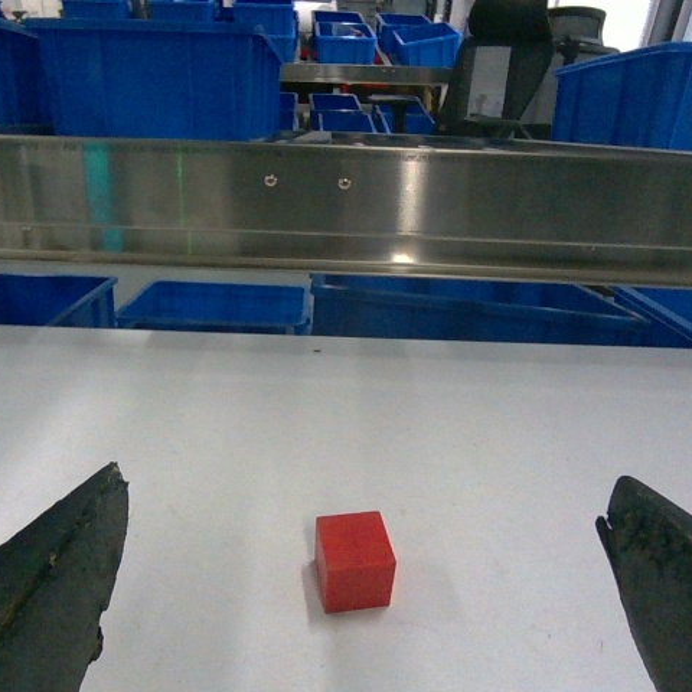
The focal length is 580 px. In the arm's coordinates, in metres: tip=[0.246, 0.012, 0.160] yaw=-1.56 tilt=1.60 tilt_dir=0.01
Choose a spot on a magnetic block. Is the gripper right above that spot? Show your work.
Magnetic block: pixel (356, 560)
Where the gripper would land: below the picture
Offset right in the picture ≈ 0.014 m
Offset up in the picture ≈ 0.126 m
Picture right, in the arm's axes = (cos(yaw), sin(yaw)) = (cos(-1.56), sin(-1.56)) = (0.011, -1.000)
Picture up, in the arm's axes = (-sin(yaw), cos(yaw)) = (1.000, 0.011)
Move = offset right × picture right + offset up × picture up = 0.014 × (0.011, -1.000) + 0.126 × (1.000, 0.011) = (0.126, -0.013) m
New position = tip + move = (0.246, 0.012) + (0.126, -0.013) = (0.372, -0.001) m
Length of the move = √(0.126² + (-0.013)²) = 0.127 m
Lined up (within 0.02 m)? 0.127 ≥ 0.02, so no
